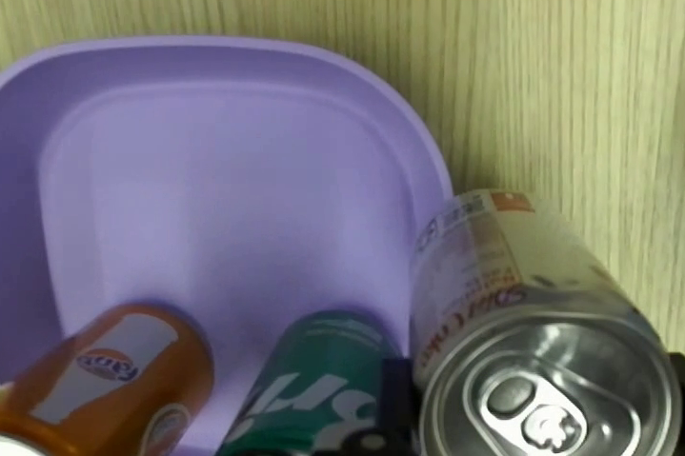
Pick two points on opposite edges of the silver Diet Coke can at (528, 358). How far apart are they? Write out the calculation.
True size ≈ 5.4 cm
Opposite edges: (423, 444), (618, 287)
Apparent size = √((618 - 423)² + (444 - 287)²) = 250 px
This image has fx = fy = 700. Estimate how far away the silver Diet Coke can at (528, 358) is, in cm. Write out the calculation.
Depth = focal length × true size / apparent size = 700 × 5.4 / 250 = 15.1 cm
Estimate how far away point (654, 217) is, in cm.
26.6
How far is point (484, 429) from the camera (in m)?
0.150
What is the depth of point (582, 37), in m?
0.246
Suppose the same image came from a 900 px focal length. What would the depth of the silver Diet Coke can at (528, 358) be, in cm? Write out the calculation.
Depth = focal length × true size / apparent size = 900 × 5.4 / 250 = 19.4 cm
